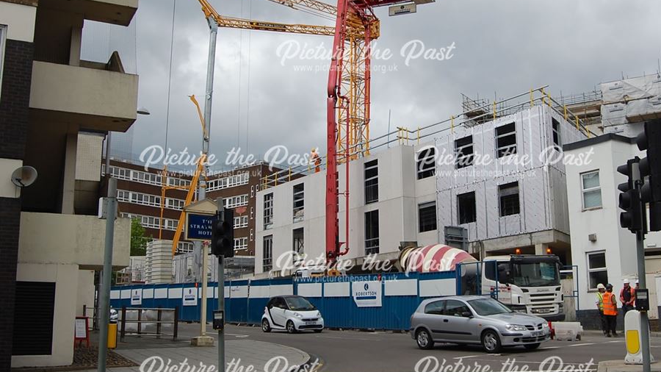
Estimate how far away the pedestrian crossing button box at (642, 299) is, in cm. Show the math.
Edge pixels: (642, 288), (642, 311)
Actual span: about 37.7 cm
Span in the image = 311 - 288 = 23 px
Focal length: about 710 px
Depth = focal length * actual span / span in the image = 710 * 37.7 / 23 = 1163.8 cm
